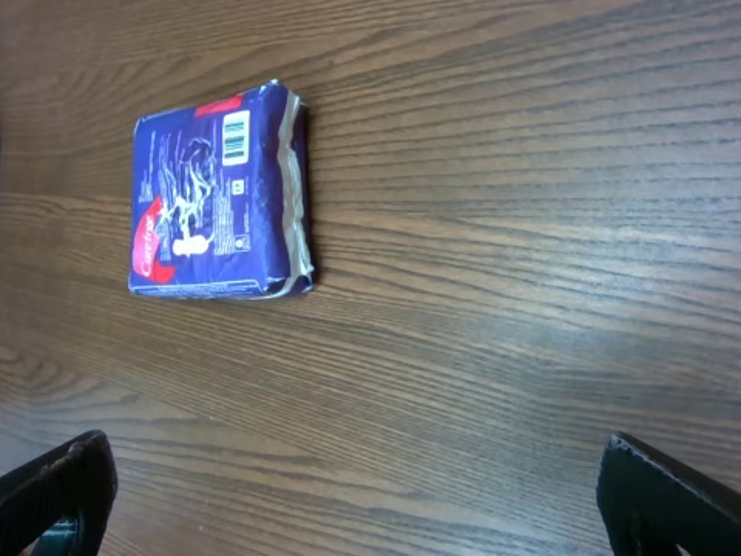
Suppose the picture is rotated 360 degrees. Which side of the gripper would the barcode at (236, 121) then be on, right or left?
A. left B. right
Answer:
A
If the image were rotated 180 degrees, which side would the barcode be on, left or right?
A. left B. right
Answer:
B
